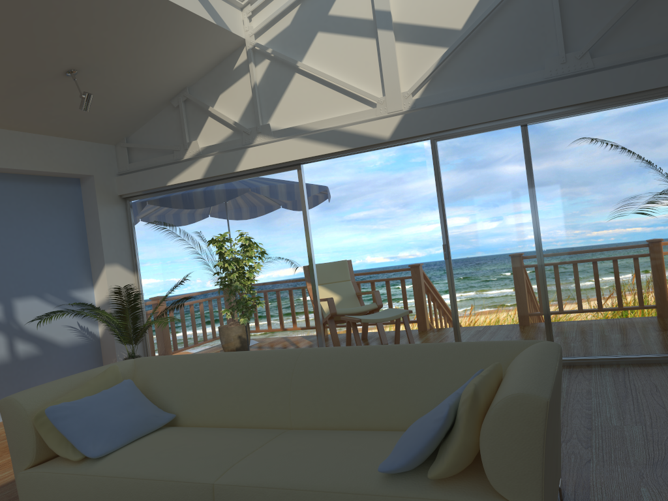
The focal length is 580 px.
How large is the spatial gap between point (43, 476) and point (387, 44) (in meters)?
4.09

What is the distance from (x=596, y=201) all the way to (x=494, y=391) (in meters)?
2.91

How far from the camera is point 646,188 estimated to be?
14.0ft

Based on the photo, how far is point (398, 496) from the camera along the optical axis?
1.86 m

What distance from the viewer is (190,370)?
308 cm

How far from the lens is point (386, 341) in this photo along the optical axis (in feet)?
21.4

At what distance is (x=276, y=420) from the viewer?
2756 millimetres

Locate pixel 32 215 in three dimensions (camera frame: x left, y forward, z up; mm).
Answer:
(2884, 5530, 334)

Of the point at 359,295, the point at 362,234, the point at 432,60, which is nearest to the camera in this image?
the point at 432,60

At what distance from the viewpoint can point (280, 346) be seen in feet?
18.7

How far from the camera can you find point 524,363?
81.7 inches

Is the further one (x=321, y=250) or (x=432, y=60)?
(x=321, y=250)

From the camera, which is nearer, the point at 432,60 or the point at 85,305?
the point at 432,60

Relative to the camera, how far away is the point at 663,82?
13.6ft

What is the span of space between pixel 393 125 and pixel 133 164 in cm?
296

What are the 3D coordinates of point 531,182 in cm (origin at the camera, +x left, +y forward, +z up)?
(-158, 460, 54)

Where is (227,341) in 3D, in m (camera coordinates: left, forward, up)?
(1.10, 5.95, -0.94)

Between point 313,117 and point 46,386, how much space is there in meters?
3.42

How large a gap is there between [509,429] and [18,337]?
193 inches

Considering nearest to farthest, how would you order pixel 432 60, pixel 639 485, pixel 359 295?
1. pixel 639 485
2. pixel 432 60
3. pixel 359 295

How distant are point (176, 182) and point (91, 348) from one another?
1.93m

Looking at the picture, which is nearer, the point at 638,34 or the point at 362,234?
the point at 638,34

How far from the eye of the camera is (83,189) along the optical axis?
608cm
